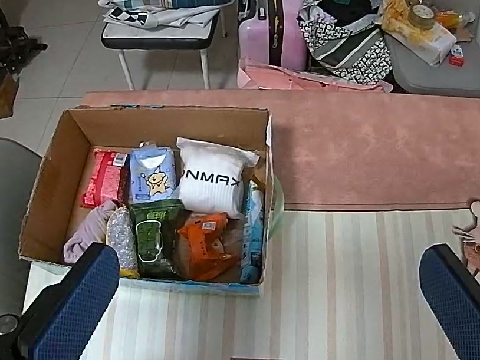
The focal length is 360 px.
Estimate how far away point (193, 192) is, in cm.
47.7
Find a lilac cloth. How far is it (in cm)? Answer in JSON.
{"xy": [92, 230], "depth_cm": 45.0}
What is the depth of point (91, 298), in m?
0.09
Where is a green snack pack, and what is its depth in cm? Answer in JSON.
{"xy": [154, 220], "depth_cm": 45.6}
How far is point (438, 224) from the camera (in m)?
0.50
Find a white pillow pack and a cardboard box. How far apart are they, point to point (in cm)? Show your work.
White pillow pack: at (210, 185), depth ~ 48.0 cm
Cardboard box: at (52, 217), depth ~ 45.3 cm
Offset in the image plane ~ 24.0 cm
Depth offset = 48.0 - 45.3 = 2.7 cm
Straight-line distance = sqrt(offset in the image plane**2 + depth offset**2) = sqrt(24.0**2 + 2.7**2) = 24.2 cm
